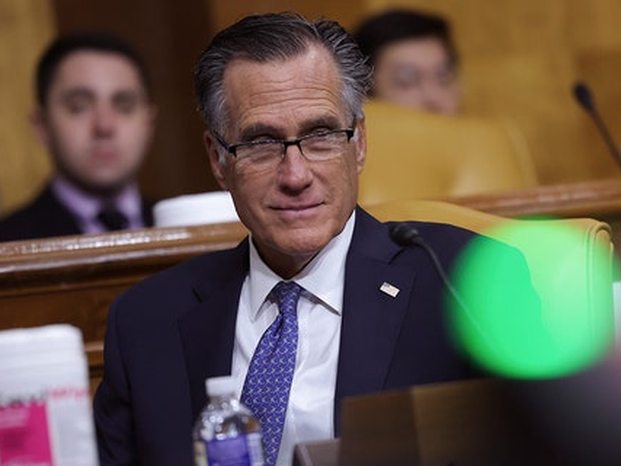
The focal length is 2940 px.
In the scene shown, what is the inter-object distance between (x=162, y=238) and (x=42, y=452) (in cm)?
265

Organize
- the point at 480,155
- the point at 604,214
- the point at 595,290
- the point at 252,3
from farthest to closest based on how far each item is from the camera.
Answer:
the point at 252,3
the point at 480,155
the point at 604,214
the point at 595,290

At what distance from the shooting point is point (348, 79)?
168 inches

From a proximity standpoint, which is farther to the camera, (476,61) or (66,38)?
(476,61)

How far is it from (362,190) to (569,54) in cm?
406

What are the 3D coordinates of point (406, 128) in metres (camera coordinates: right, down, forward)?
(0.24, -0.26, 7.34)

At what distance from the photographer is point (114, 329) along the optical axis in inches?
171

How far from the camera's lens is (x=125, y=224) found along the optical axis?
23.5ft

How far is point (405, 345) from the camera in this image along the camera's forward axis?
410 cm

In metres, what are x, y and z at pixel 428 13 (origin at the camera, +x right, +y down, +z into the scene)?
(0.37, -0.68, 9.19)

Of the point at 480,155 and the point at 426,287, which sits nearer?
the point at 426,287

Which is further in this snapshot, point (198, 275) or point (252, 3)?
point (252, 3)

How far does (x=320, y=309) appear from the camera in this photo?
422cm

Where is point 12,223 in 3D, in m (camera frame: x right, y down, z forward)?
(-0.84, -0.03, 8.35)

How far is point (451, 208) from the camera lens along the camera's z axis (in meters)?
4.63

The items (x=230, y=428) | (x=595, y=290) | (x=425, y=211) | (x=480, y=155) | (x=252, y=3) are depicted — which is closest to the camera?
(x=230, y=428)

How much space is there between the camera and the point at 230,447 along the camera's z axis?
9.55ft

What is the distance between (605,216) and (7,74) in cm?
493

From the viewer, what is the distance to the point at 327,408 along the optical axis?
13.3 ft

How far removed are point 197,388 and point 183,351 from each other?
0.09 metres

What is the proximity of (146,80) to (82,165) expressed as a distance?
0.42m

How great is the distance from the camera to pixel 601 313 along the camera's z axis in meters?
3.80

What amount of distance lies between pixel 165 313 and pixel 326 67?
18.1 inches
